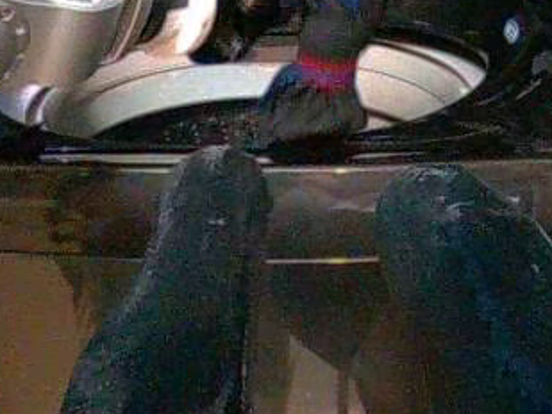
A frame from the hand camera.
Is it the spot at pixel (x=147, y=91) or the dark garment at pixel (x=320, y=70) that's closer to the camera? the dark garment at pixel (x=320, y=70)
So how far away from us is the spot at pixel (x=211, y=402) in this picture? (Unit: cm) ~6.2 centimeters
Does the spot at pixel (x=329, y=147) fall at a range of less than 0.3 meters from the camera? no
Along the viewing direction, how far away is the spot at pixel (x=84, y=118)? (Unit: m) ~0.752 meters
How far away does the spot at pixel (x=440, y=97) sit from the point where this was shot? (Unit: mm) ~697 millimeters
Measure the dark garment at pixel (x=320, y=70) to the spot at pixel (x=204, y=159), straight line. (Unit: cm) ~33.1 centimeters
